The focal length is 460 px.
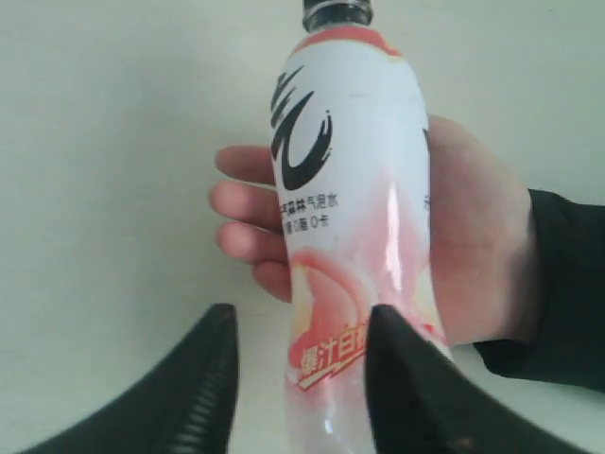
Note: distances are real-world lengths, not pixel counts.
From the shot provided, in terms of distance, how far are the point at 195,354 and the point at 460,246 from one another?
0.15 m

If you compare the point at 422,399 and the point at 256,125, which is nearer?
the point at 422,399

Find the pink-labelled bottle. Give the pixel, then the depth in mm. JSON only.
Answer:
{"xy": [354, 218], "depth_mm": 163}

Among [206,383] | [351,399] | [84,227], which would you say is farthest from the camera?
[84,227]

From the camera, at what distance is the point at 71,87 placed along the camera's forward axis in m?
0.29

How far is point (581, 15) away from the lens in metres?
0.33

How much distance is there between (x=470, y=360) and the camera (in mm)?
272

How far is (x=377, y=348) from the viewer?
0.342 ft

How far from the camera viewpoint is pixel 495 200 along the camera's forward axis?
20.4cm

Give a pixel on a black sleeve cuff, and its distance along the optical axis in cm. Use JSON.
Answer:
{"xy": [559, 294], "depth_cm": 20.2}

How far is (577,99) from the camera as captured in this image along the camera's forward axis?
315 mm

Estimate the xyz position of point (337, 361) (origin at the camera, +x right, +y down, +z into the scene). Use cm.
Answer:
(1.3, 5.2, 15.8)

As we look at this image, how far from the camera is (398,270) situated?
16.2cm

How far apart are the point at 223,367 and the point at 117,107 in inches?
9.44

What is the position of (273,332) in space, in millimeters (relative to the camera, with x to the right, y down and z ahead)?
(-16, 72, 270)

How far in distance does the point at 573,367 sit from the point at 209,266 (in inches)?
7.54

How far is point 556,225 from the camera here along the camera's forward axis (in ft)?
0.68

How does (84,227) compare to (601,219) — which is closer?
(601,219)

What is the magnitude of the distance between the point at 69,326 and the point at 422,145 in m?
0.22
